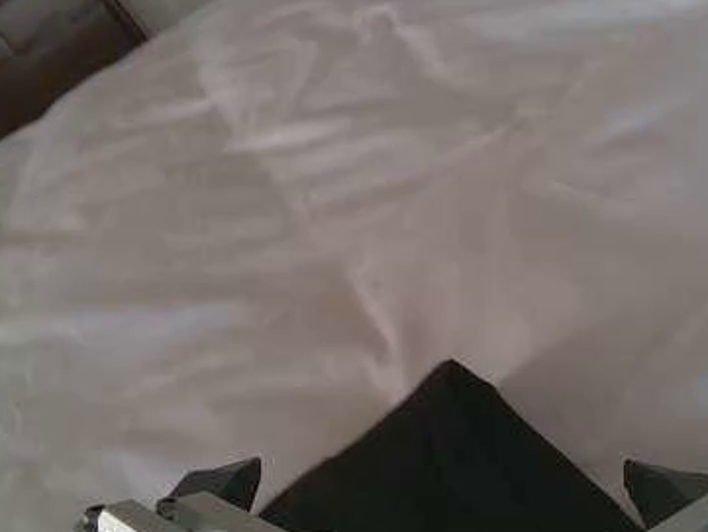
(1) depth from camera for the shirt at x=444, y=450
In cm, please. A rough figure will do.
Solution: 24 cm
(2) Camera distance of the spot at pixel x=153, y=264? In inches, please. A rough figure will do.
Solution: 22 in
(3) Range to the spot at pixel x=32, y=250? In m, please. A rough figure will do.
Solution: 0.74 m
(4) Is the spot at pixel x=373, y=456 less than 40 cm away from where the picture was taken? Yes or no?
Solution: yes
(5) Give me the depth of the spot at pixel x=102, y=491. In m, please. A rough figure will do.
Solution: 0.37 m
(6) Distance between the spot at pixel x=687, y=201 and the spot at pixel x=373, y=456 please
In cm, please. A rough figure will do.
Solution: 14 cm
